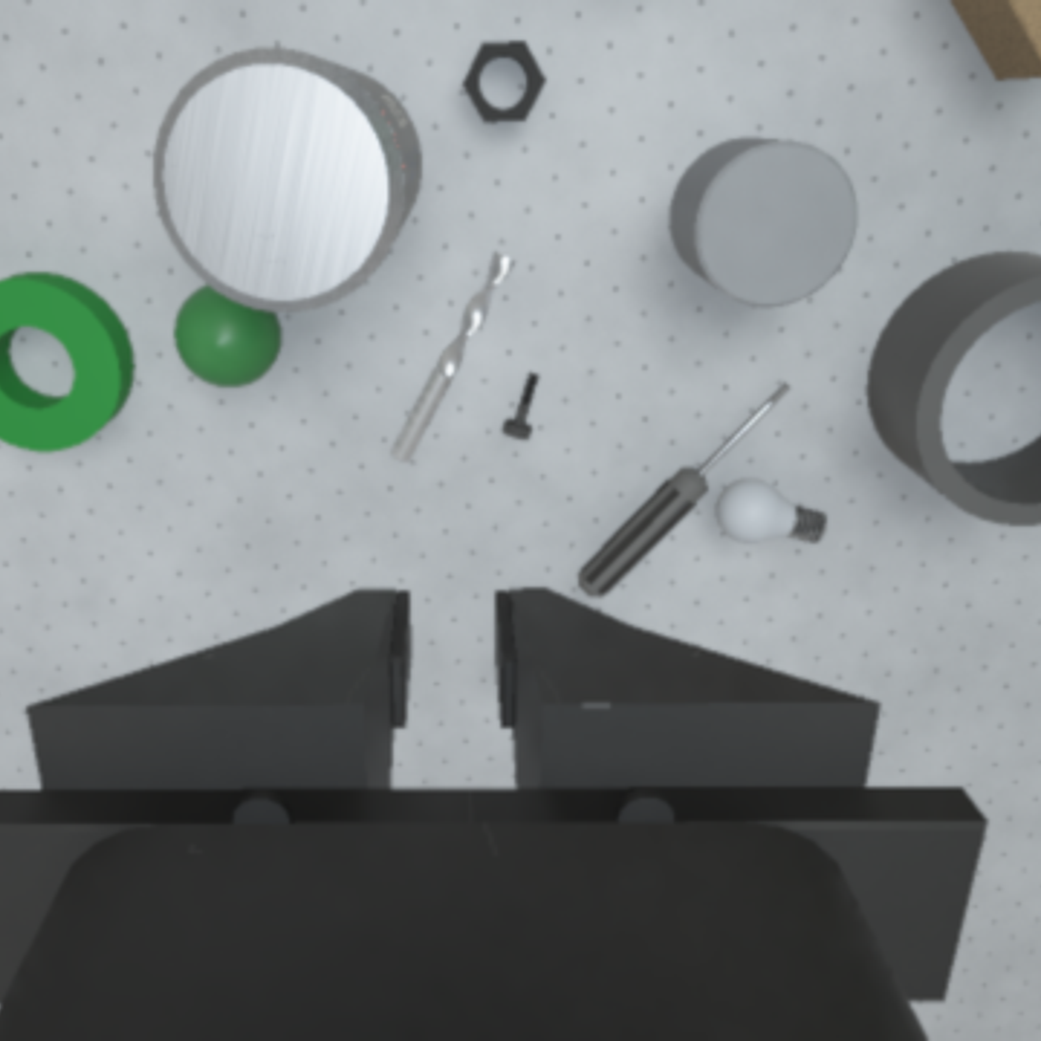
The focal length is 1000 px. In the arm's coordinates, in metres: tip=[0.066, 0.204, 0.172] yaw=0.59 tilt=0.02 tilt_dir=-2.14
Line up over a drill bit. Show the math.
Drill bit: pixel (449, 362)
Going straight down, the gripper lands at: (461, 303)
Gap right in the image: about -0.005 m
Gap up in the image: about -0.022 m
Image right, in the arm's axes = (cos(yaw), sin(yaw)) = (cos(0.59), sin(0.59)) = (0.831, 0.556)
Image up, in the arm's axes = (-sin(yaw), cos(yaw)) = (-0.556, 0.831)
Move = gap right * image right + gap up * image up = -0.005 * (0.831, 0.556) + (-0.022) * (-0.556, 0.831) = (0.008, -0.021) m
New position = tip + move = (0.066, 0.204) + (0.008, -0.021) = (0.074, 0.183) m
Distance to move = sqrt(0.008^2 + (-0.021)^2) = 0.022 m
Lined up already (within 0.02 m)? 0.022 >= 0.02, so no
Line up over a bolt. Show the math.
Bolt: pixel (521, 412)
Going straight down, the gripper lands at: (461, 303)
Gap right in the image: about 0.024 m
Gap up in the image: about -0.041 m
Image right, in the arm's axes = (cos(yaw), sin(yaw)) = (cos(0.59), sin(0.59)) = (0.831, 0.556)
Image up, in the arm's axes = (-sin(yaw), cos(yaw)) = (-0.556, 0.831)
Move = gap right * image right + gap up * image up = 0.024 * (0.831, 0.556) + (-0.041) * (-0.556, 0.831) = (0.043, -0.021) m
New position = tip + move = (0.066, 0.204) + (0.043, -0.021) = (0.109, 0.183) m
Distance to move = sqrt(0.043^2 + (-0.021)^2) = 0.048 m
Lined up already (within 0.02 m)? 0.048 >= 0.02, so no
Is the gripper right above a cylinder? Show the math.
Cylinder: pixel (764, 218)
Going straight down, the gripper lands at: (461, 303)
Gap right in the image: about 0.100 m
Gap up in the image: about 0.036 m
Image right, in the arm's axes = (cos(yaw), sin(yaw)) = (cos(0.59), sin(0.59)) = (0.831, 0.556)
Image up, in the arm's axes = (-sin(yaw), cos(yaw)) = (-0.556, 0.831)
Move = gap right * image right + gap up * image up = 0.100 * (0.831, 0.556) + 0.036 * (-0.556, 0.831) = (0.063, 0.086) m
New position = tip + move = (0.066, 0.204) + (0.063, 0.086) = (0.129, 0.290) m
Distance to move = sqrt(0.063^2 + 0.086^2) = 0.107 m
Lined up (within 0.02 m)? 0.107 >= 0.02, so no
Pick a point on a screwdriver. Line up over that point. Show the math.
Screwdriver: pixel (657, 516)
Going straight down, the gripper lands at: (461, 303)
Gap right in the image: about 0.080 m
Gap up in the image: about -0.084 m
Image right, in the arm's axes = (cos(yaw), sin(yaw)) = (cos(0.59), sin(0.59)) = (0.831, 0.556)
Image up, in the arm's axes = (-sin(yaw), cos(yaw)) = (-0.556, 0.831)
Move = gap right * image right + gap up * image up = 0.080 * (0.831, 0.556) + (-0.084) * (-0.556, 0.831) = (0.113, -0.025) m
New position = tip + move = (0.066, 0.204) + (0.113, -0.025) = (0.179, 0.179) m
Distance to move = sqrt(0.113^2 + (-0.025)^2) = 0.116 m
Lined up already (within 0.02 m)? 0.116 >= 0.02, so no
